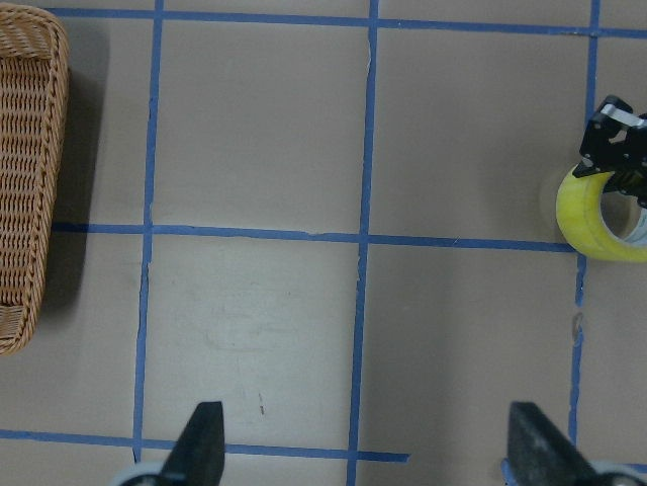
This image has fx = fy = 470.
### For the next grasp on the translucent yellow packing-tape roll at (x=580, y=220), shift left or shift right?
right

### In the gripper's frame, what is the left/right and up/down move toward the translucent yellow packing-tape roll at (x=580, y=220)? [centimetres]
23.0cm right / 4.8cm up

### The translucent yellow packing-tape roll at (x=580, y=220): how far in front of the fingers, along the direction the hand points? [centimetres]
about 29.9cm

